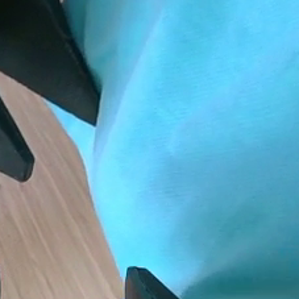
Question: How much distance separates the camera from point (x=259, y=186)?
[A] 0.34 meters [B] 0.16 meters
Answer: [B] 0.16 meters

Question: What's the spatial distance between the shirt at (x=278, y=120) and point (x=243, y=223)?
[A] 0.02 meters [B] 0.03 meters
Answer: [B] 0.03 meters

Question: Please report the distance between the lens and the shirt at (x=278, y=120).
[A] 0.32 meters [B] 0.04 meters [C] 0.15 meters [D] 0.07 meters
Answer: [C] 0.15 meters

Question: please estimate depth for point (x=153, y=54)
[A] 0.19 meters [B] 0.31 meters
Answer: [A] 0.19 meters

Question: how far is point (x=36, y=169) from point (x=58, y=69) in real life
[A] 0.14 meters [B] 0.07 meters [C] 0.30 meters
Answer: [A] 0.14 meters

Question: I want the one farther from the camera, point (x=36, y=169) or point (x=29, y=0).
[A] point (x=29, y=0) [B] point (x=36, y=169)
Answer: [B] point (x=36, y=169)

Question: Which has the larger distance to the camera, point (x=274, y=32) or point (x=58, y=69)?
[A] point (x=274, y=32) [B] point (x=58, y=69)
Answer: [B] point (x=58, y=69)

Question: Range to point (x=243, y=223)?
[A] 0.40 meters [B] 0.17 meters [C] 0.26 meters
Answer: [B] 0.17 meters

